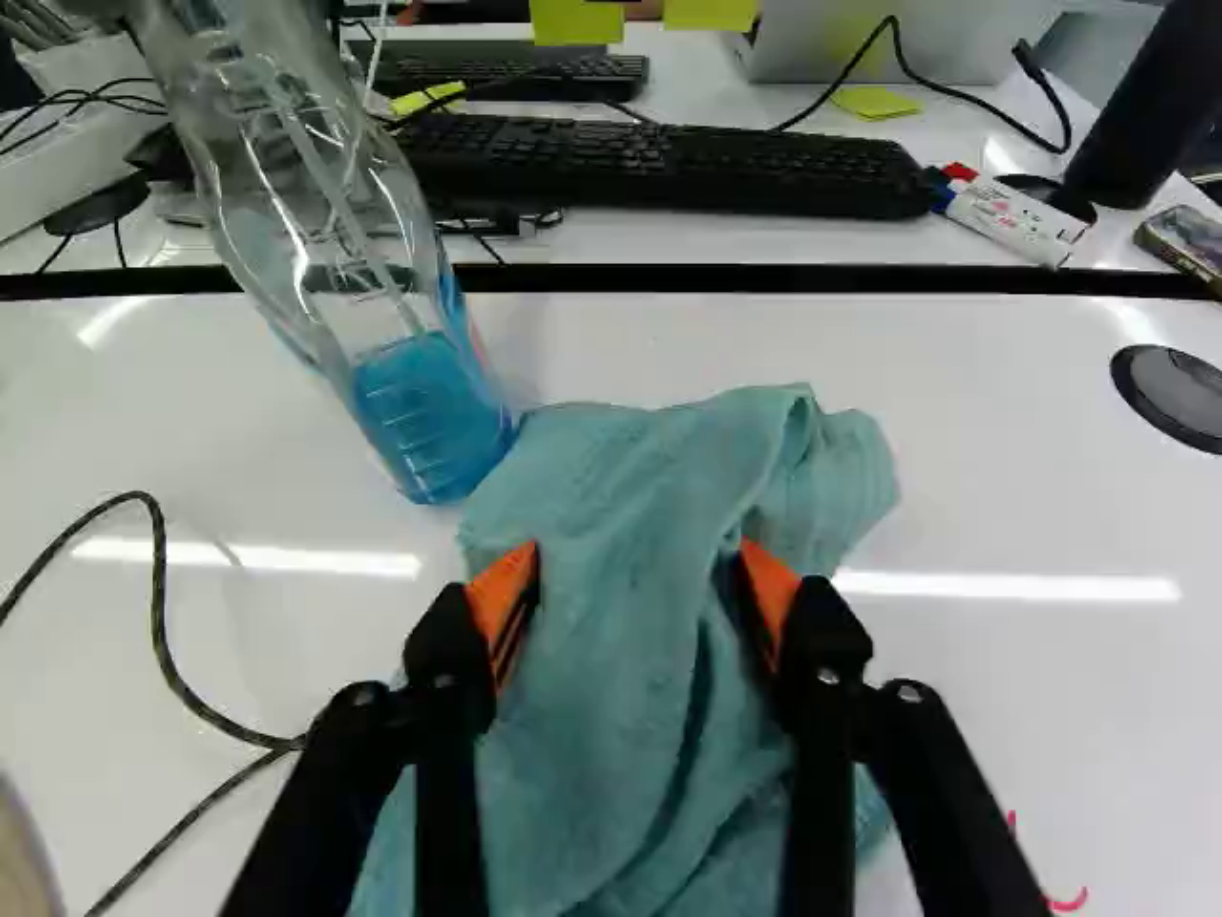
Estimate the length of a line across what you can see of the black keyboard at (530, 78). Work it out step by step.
Physical size ~ 29.6 cm
Endpoints: (377, 78), (646, 78)
Size in pixels = 646 - 377 = 269 px
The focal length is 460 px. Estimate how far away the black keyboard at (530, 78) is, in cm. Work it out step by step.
Distance = focal length * physical size / size in pixels = 460 * 29.6 / 269 = 50.6 cm
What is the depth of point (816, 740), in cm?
10.1
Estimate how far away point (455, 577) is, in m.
0.21
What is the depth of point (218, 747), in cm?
17.1
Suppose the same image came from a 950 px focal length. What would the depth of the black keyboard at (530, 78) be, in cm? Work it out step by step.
Distance = focal length * physical size / size in pixels = 950 * 29.6 / 269 = 104.5 cm
